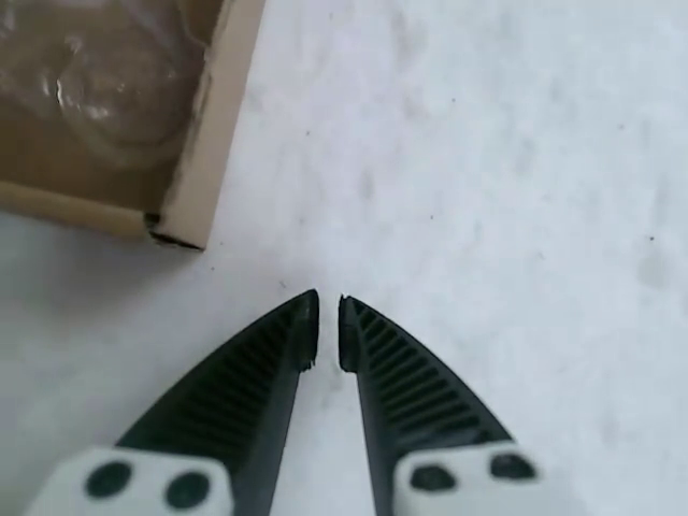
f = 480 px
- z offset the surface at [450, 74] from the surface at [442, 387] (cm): 6.3
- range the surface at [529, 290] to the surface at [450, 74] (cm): 7.7
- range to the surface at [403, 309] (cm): 15.5
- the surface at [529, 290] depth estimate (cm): 16.1
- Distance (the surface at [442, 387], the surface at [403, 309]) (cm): 5.5
